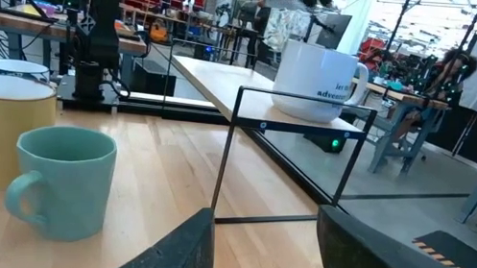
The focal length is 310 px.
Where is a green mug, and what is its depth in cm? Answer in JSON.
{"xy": [64, 167], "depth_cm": 26.2}
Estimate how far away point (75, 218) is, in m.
0.294
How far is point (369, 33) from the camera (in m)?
4.197
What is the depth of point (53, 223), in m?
0.289
